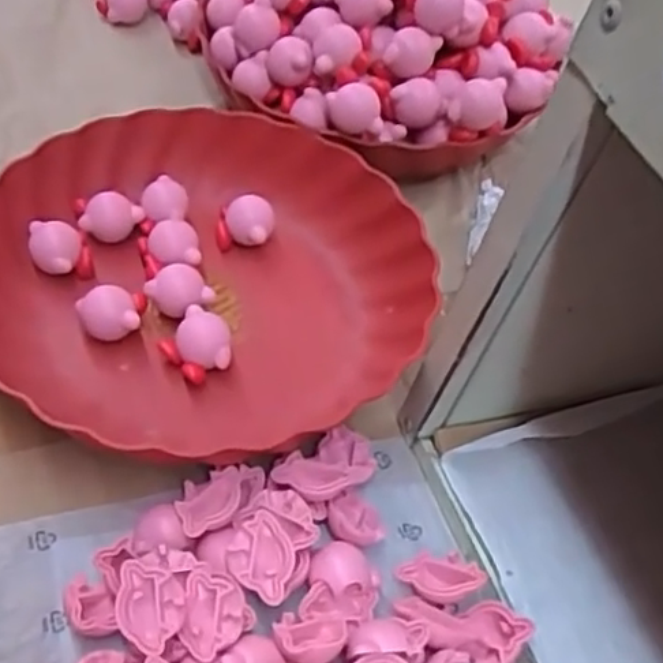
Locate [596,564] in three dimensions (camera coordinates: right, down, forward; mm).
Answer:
(120, 107, 385)

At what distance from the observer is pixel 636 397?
0.44 meters

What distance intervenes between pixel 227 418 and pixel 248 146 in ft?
0.61

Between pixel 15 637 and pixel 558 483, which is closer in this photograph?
pixel 15 637

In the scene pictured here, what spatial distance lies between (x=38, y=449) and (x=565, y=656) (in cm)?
25.6

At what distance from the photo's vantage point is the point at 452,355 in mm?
363

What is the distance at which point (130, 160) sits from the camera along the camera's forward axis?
0.49 metres

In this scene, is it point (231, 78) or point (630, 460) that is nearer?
point (630, 460)

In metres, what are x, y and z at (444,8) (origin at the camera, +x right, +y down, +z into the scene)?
(0.066, -0.194, 0.515)

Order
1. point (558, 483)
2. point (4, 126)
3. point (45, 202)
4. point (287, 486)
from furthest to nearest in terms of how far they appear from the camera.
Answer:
point (4, 126) > point (45, 202) > point (558, 483) > point (287, 486)

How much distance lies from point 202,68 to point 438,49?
179 mm

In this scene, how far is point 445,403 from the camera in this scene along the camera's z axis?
0.39 metres

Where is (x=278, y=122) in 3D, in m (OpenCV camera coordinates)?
(-0.034, -0.128, 0.505)

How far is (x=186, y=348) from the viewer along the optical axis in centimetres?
41.0

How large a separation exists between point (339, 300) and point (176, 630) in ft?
0.75

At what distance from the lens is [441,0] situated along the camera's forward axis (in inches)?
20.12

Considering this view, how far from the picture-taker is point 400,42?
0.51 meters

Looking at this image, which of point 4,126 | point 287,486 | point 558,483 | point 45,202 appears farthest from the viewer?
point 4,126

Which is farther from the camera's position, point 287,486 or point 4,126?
point 4,126

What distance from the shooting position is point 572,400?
430mm

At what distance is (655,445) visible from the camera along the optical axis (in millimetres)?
427

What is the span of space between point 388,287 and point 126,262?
15.2 centimetres

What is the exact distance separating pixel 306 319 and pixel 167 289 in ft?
0.28
